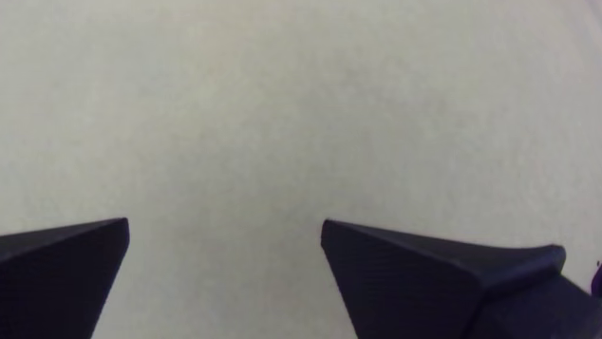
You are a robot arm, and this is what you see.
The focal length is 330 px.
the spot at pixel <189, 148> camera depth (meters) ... 0.218
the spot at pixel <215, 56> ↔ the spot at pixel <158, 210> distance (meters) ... 0.124
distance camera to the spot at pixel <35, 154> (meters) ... 0.201
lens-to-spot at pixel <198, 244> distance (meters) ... 0.205
